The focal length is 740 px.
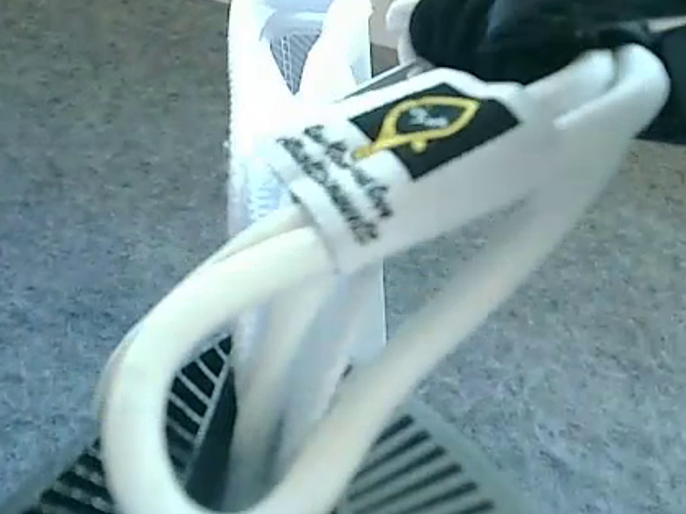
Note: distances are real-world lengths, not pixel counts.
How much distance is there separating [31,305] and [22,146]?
0.102 meters

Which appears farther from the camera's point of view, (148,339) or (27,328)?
(27,328)

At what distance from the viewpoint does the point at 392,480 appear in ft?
0.318

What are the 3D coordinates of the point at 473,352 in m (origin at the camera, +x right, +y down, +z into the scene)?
(0.063, 0.046, 0.368)

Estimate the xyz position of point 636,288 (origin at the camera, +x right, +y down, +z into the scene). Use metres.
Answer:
(0.164, 0.018, 0.435)

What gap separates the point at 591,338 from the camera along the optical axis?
398 millimetres

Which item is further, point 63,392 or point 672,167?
point 672,167

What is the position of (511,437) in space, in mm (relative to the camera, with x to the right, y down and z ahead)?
(75, 81, 342)

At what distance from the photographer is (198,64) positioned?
1.497 ft

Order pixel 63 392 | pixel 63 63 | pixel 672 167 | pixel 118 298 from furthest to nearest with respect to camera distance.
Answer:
pixel 672 167, pixel 63 63, pixel 118 298, pixel 63 392

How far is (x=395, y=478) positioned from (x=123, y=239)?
10.98 inches

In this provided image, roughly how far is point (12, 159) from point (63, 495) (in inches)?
12.37

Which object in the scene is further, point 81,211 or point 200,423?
point 81,211

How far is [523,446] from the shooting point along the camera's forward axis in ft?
1.119

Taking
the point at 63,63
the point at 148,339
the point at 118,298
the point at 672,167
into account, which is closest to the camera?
the point at 148,339

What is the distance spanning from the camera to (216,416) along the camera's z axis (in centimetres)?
10.9

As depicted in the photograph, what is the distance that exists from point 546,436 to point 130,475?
0.961ft

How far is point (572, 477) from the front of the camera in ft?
1.108

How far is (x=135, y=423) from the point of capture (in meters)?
0.086

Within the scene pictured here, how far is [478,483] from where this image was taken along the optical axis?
0.094 metres

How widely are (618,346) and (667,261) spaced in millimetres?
90

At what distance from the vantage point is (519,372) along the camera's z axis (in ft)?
1.210

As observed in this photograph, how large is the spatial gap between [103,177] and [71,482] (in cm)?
30.3
